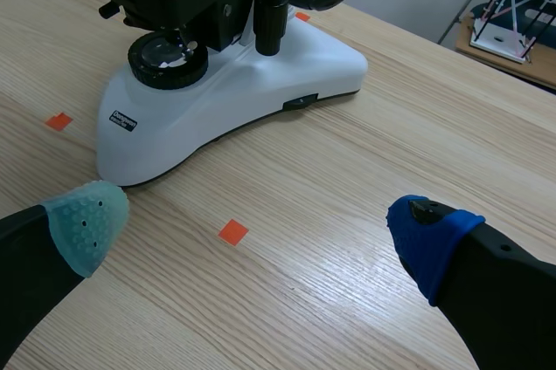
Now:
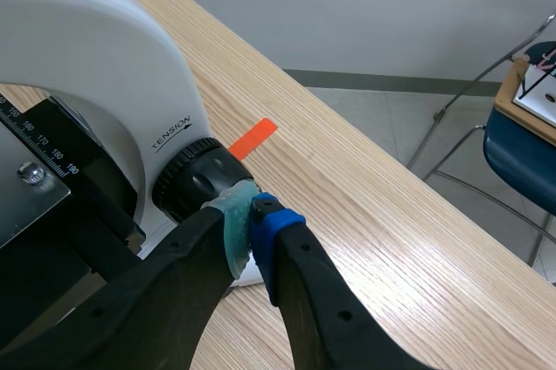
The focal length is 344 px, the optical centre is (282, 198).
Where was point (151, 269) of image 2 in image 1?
on the gripper
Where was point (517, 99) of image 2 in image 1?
[473, 41]
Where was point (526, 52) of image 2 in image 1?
[470, 11]
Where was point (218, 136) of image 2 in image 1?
hidden
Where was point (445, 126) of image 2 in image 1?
hidden
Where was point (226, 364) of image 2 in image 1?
[321, 153]
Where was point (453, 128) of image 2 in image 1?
hidden
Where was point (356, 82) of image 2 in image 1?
hidden
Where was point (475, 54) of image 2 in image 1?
[426, 32]
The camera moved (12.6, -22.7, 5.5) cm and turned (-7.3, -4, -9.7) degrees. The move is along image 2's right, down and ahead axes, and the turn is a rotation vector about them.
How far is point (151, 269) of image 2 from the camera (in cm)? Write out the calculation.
In image 1: it moves with the camera, so can't triangulate
Estimated depth ≈ 7.8 cm
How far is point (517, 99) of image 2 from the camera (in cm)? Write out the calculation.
In image 1: (473, 41)
Lens distortion: small
With the camera's turn undone = (473, 41) rotated by (7.3, 4, 9.7) degrees = (551, 17)
Shift in y = 17 - 99 = -82 px
Pixels from centre = 17 - 198 = -181 px
Depth = (focal length × move down - pixels from centre × move ahead) / shift = (344 × (-22.7) - (-181) × 5.5) / (-82) = (-7808.8 - (-995.5)) / (-82) = -6813.3 / (-82) = 83.1 cm
